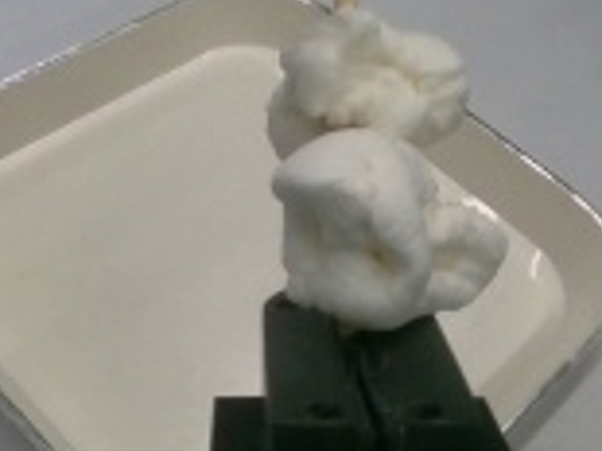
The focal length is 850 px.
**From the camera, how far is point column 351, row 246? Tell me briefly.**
93 millimetres, roughly.

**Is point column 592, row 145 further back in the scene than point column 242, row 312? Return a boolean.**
true

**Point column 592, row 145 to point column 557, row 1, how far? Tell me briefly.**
It's about 75 millimetres.

